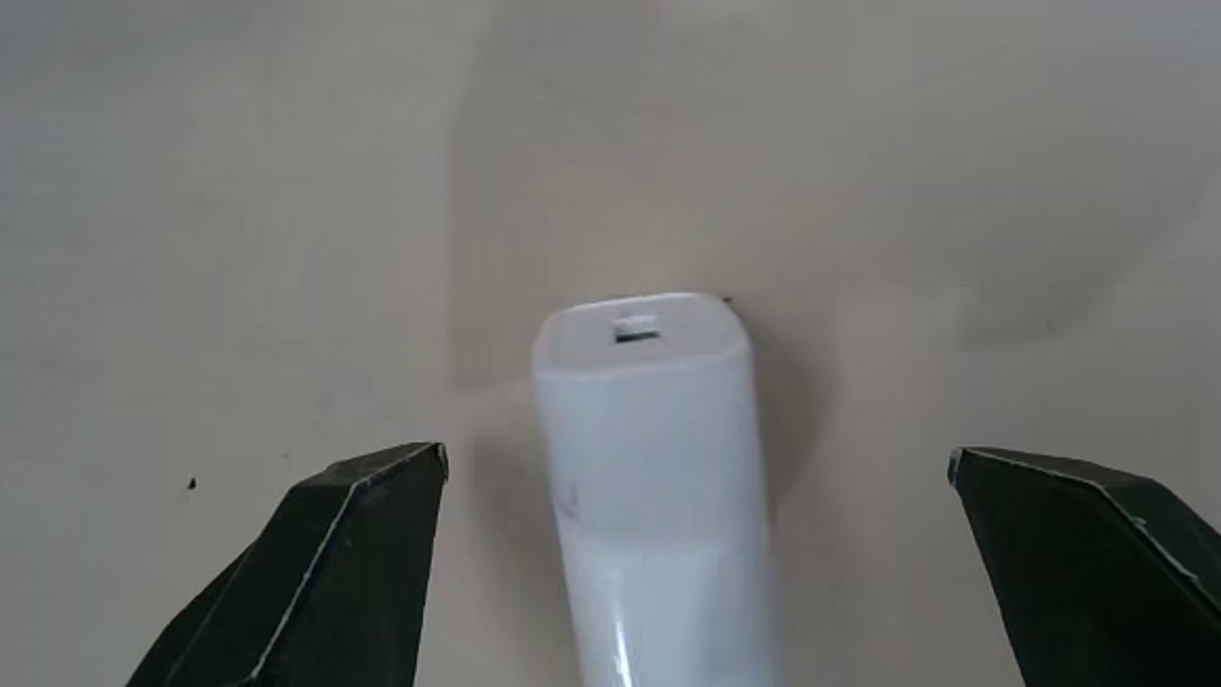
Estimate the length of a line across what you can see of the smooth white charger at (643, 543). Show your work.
Physical span ≈ 2.6 cm
Edges: (560, 552), (770, 531)
Apparent span = √((770 − 560)² + (552 − 531)²) = 211 px
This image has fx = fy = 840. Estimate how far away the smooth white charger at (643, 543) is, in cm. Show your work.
Distance from the camera = focal length × physical span / apparent span = 840 × 2.6 / 211 = 10.4 cm
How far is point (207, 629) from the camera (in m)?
0.062
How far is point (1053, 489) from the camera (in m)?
0.082
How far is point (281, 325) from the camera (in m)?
0.119
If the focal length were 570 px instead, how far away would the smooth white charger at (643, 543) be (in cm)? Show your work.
Distance from the camera = focal length × physical span / apparent span = 570 × 2.6 / 211 = 7.0 cm
